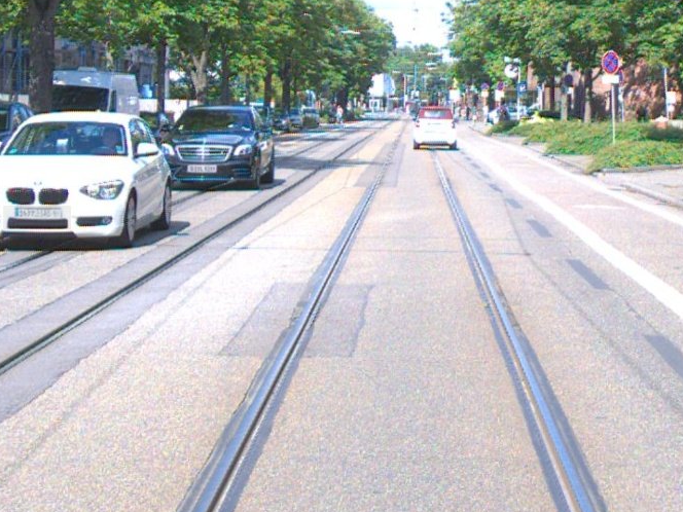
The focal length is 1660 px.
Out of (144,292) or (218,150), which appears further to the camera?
(218,150)

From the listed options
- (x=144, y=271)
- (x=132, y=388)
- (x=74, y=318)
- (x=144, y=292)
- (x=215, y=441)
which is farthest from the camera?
(x=144, y=271)

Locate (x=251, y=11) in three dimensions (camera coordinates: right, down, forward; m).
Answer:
(-4.21, -10.92, 77.58)

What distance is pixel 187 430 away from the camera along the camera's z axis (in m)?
7.98

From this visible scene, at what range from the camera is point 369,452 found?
24.5 ft

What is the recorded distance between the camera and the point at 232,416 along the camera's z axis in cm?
840

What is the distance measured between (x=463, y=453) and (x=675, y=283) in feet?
25.8

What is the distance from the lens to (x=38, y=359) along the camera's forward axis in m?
10.2

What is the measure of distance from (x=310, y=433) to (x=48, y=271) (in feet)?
27.6

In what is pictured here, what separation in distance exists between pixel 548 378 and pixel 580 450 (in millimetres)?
1927

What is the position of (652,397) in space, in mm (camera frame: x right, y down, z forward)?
(1656, 715, 8869)

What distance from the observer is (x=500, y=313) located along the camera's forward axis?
42.0ft

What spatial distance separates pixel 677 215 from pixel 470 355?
1559 cm

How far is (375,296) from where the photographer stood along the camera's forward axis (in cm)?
1358

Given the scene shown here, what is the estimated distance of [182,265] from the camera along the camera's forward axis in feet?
52.8

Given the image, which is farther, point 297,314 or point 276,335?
point 297,314

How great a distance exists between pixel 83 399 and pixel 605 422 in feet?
8.74

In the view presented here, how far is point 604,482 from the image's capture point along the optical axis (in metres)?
6.92

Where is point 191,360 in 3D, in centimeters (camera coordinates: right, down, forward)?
(-89, 59, 1012)

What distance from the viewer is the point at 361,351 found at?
34.8ft

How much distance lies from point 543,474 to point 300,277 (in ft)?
26.7

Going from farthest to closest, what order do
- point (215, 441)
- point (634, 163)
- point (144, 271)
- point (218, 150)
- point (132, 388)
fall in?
point (634, 163) → point (218, 150) → point (144, 271) → point (132, 388) → point (215, 441)
